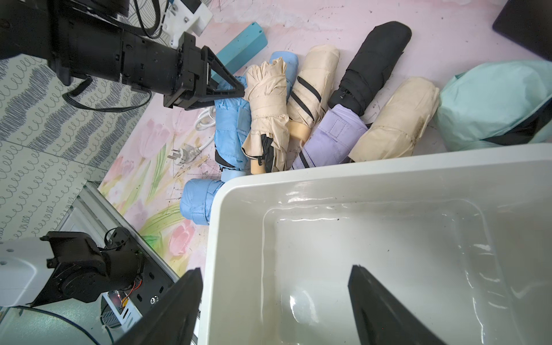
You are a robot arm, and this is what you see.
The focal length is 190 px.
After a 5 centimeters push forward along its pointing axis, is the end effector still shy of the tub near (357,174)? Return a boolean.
true

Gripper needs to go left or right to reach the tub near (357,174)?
right

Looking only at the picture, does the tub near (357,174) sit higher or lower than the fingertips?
higher

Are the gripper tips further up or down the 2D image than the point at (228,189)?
down

